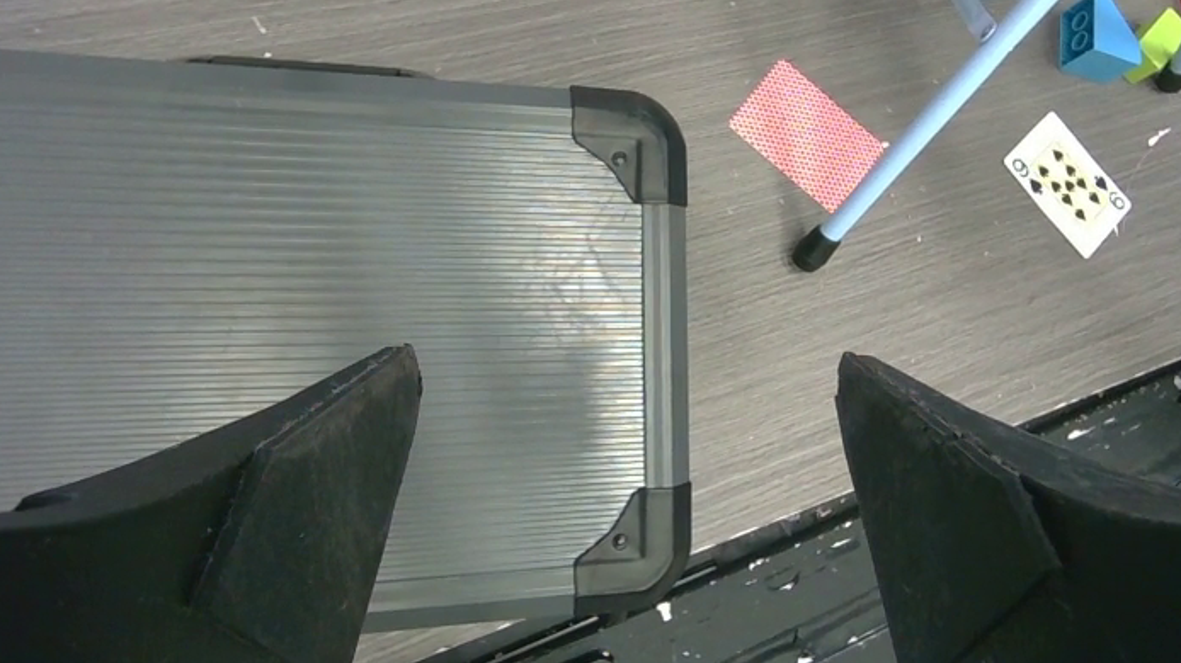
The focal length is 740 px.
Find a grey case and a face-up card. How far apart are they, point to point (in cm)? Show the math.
Grey case: pixel (210, 225), depth ≈ 25.7 cm
Face-up card: pixel (1071, 187), depth ≈ 50.3 cm
Offset in the image plane ≈ 45.1 cm
Depth offset = 50.3 - 25.7 = 24.6 cm
Distance = √(offset in the image plane² + depth offset²) = √(45.1² + 24.6²) = 51.4 cm
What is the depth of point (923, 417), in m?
0.104
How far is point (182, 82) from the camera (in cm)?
26.0
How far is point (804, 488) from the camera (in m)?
0.412
